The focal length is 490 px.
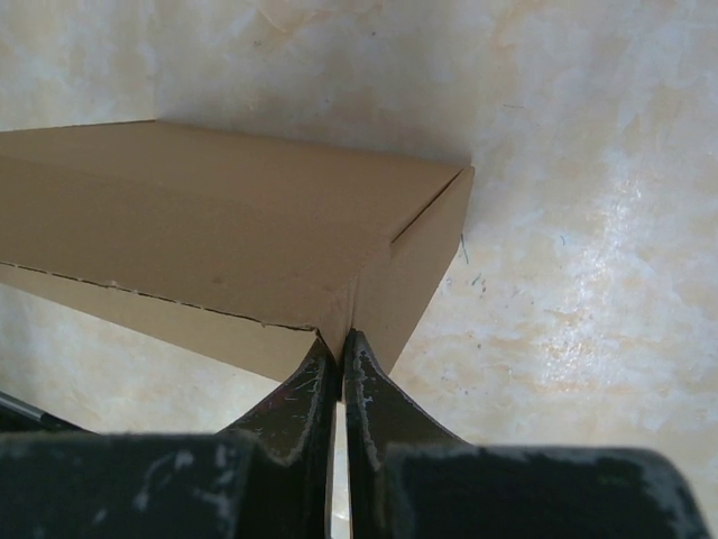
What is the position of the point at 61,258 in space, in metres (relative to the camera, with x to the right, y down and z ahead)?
(-0.098, -0.004, 0.158)

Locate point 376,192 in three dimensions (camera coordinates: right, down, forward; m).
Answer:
(0.008, -0.037, 0.235)

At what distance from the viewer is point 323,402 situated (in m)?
0.09

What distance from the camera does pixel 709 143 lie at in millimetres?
287

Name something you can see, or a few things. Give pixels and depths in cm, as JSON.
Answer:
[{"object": "box", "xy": [159, 215], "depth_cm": 18.0}]

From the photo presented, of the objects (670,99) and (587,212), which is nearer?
(670,99)

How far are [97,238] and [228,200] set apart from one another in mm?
49

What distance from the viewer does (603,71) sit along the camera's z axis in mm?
292

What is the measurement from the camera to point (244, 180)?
227mm

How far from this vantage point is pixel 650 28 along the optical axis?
0.913 ft

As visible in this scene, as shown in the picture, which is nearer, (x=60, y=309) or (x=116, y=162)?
(x=116, y=162)

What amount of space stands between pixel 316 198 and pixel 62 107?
13.27 inches

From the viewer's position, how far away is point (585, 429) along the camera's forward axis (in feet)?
1.21

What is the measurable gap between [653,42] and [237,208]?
26.0 cm

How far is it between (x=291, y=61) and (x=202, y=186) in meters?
0.18

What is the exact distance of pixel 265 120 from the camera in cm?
36.6

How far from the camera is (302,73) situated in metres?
0.35

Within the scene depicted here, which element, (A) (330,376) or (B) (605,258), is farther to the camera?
(B) (605,258)
